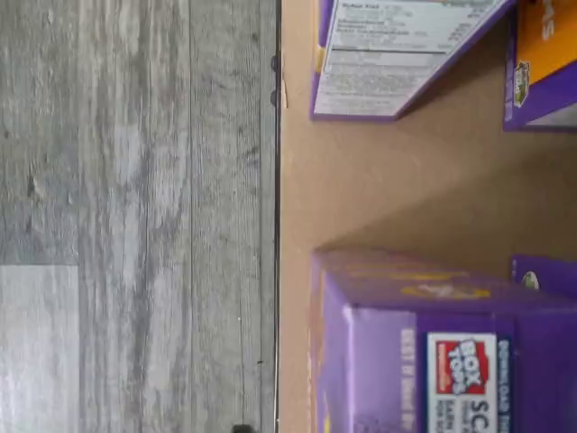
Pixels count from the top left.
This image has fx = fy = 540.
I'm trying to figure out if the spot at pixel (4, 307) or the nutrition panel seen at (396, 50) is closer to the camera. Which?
the nutrition panel seen at (396, 50)
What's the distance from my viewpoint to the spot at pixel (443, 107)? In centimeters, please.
Maybe 29.9 cm.
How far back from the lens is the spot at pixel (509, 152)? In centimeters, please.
Close to 29.9 cm.
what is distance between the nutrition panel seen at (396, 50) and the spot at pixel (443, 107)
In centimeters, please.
It comes to 13.8 cm.
